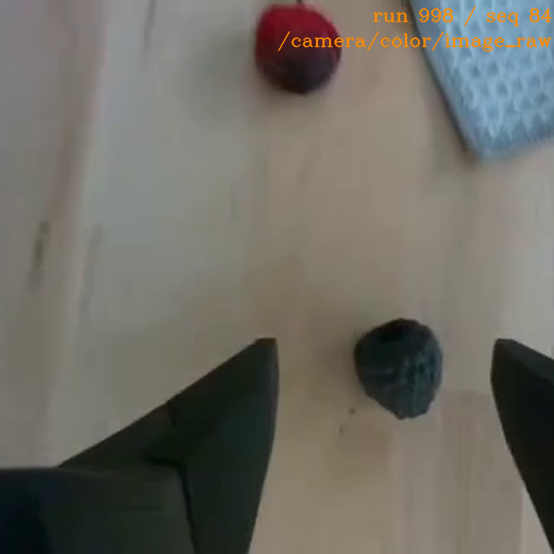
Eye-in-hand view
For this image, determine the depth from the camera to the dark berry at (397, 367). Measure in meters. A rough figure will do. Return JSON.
{"value_m": 0.13}
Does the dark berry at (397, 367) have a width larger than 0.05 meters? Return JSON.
{"value": false}
